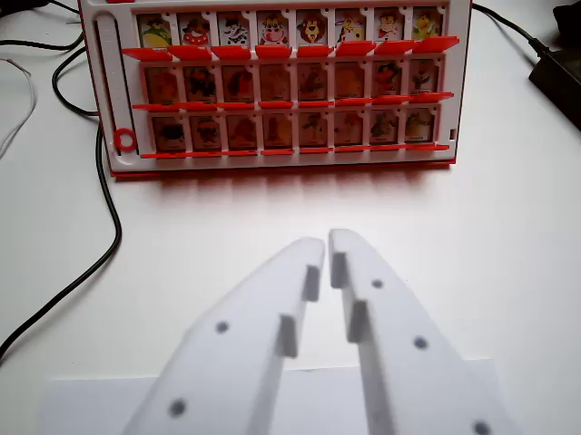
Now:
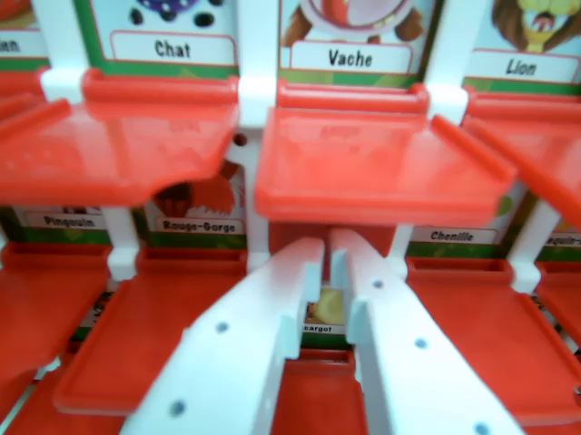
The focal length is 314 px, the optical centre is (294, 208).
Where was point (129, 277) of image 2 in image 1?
[222, 110]
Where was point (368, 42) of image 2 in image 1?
[277, 43]
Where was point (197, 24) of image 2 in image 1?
[241, 43]
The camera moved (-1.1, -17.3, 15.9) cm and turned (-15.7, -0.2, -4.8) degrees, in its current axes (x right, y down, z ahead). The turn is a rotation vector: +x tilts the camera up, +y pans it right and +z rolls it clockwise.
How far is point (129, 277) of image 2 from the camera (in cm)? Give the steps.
Same point in image 1: (222, 110)
Lens distortion: small
Corrected for the turn = (222, 110) rotated by (15.7, 0.2, 4.8) degrees = (227, -3)
Disparity in y = -3 - 277 = -280 px
Pixels from centre = -3 - 208 = -211 px
Depth = (focal length * move down - pixels from centre * move ahead) / disparity = (314 * (-17.3) - (-211) * 15.9) / (-280) = (-5432.2 - (-3354.9)) / (-280) = -2077.3 / (-280) = 7.4 cm
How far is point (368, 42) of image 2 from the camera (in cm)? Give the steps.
Same point in image 1: (277, 43)
Lens distortion: small
Corrected for the turn = (277, 43) rotated by (15.7, 0.2, 4.8) degrees = (296, -90)
Disparity in y = -90 - 42 = -132 px
Pixels from centre = -90 - 208 = -298 px
Depth = (focal length * move down - pixels from centre * move ahead) / disparity = (314 * (-17.3) - (-298) * 15.9) / (-132) = (-5432.2 - (-4738.2)) / (-132) = -694 / (-132) = 5.3 cm
